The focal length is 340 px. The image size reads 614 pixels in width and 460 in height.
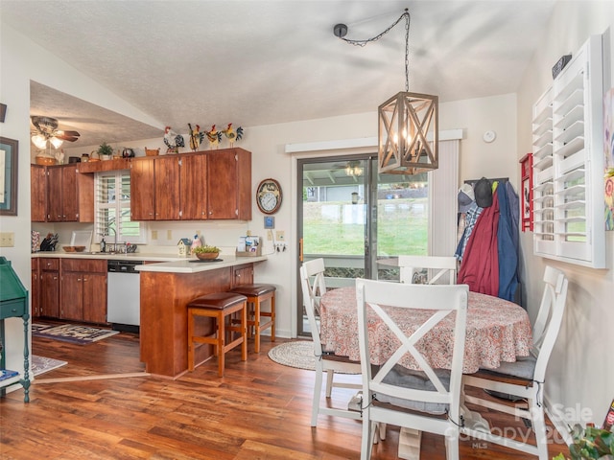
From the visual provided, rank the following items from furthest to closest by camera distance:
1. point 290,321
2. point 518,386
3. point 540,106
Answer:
point 290,321 > point 540,106 > point 518,386

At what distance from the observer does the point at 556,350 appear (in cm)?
225

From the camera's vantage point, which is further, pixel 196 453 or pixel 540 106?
pixel 540 106

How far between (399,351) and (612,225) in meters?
1.08

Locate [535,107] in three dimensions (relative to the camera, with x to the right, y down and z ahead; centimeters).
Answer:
(162, -86, 238)

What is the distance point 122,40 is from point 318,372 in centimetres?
302

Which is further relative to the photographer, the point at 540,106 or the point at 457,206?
the point at 457,206

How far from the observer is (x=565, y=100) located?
1.89 meters

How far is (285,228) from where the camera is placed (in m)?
3.97

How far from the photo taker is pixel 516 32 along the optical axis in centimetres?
243

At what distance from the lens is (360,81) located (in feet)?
10.3

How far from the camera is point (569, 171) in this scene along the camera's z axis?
186 cm

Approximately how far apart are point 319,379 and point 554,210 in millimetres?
1771

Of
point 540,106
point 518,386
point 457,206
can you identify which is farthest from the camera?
point 457,206

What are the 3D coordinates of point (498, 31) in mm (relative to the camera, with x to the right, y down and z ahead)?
(1383, -1438, 2430)

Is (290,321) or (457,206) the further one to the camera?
(290,321)

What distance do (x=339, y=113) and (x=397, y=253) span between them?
5.41ft

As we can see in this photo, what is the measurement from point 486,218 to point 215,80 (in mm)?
2827

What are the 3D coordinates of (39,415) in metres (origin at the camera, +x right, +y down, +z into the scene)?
(-1.77, 1.23, 2.23)

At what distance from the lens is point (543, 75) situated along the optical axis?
7.86 ft

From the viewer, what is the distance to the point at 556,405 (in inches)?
84.5

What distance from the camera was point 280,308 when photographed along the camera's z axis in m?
3.98

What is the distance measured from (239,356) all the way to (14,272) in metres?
1.93
